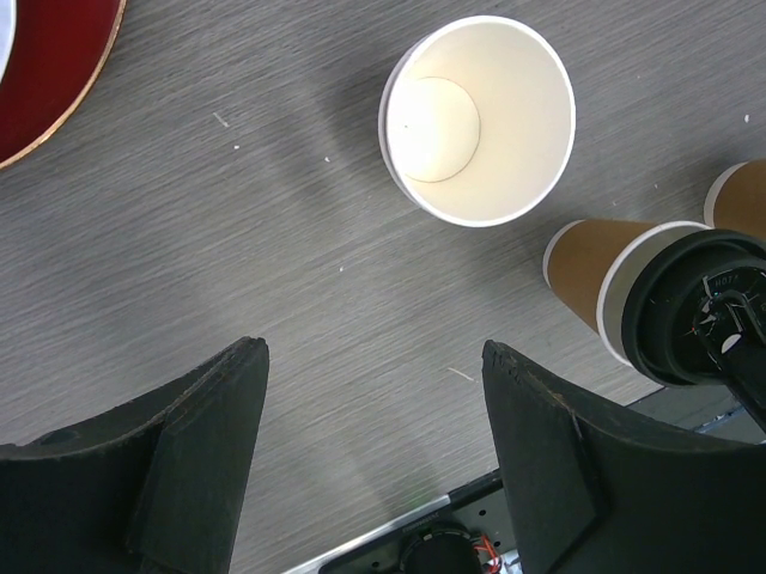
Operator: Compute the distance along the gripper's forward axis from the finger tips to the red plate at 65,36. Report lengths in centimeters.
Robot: The gripper's remaining advance to be level with the red plate at 65,36 is 18.2 centimeters.
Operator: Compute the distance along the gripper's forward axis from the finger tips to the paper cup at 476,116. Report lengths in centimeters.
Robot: The gripper's remaining advance to be level with the paper cup at 476,116 is 18.3 centimeters.
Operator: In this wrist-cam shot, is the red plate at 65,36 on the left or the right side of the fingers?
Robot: Compared with the jaws, the red plate at 65,36 is off to the left.
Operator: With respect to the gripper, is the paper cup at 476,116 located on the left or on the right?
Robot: Aligning the TCP with the paper cup at 476,116 requires a shift to the right.
